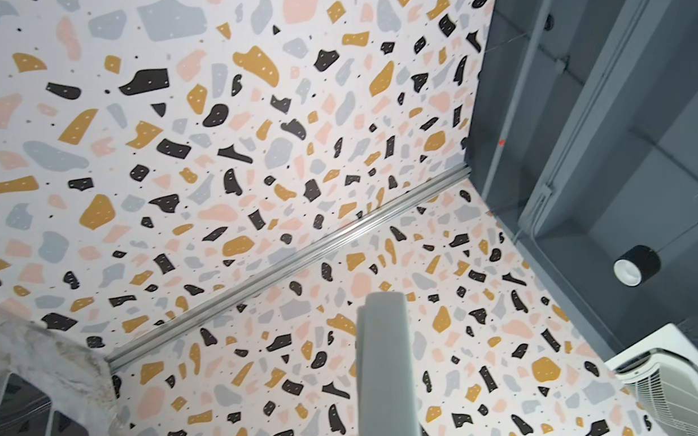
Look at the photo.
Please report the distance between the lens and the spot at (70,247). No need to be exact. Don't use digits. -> sixty-two centimetres
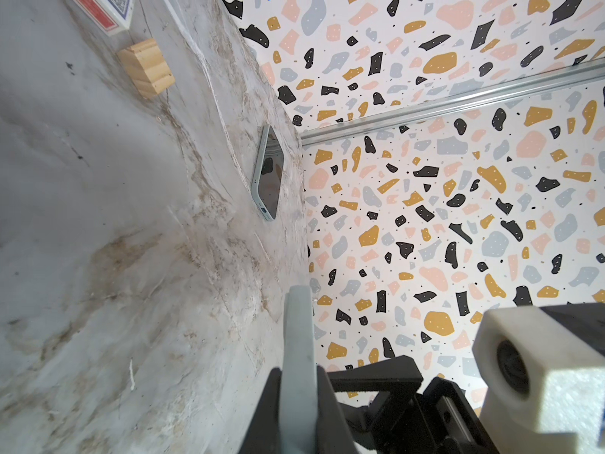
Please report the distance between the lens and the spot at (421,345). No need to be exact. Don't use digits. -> sixty-two centimetres
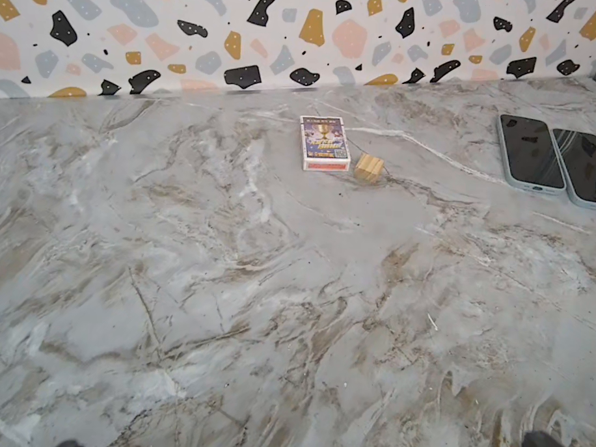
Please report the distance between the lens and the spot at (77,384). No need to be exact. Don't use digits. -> thirty-seven centimetres
